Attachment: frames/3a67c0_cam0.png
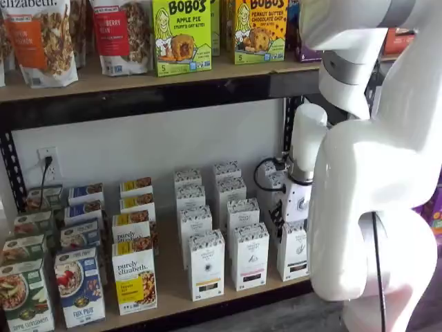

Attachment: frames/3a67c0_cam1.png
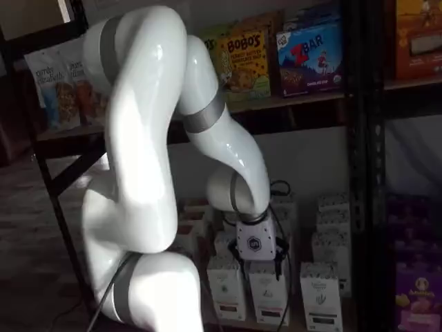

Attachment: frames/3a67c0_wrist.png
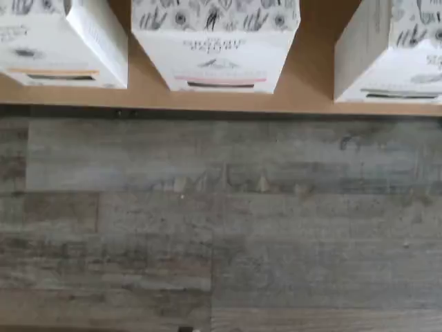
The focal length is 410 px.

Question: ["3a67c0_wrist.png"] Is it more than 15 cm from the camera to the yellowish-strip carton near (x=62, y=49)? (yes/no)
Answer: yes

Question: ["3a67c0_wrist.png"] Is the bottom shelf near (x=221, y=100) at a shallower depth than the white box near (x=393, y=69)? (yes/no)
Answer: no

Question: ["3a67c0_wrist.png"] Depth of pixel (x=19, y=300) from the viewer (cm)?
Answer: approx. 54.2 cm

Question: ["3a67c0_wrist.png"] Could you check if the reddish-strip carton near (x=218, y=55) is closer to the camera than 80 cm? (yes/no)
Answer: yes

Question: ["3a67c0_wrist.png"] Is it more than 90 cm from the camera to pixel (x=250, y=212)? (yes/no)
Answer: no

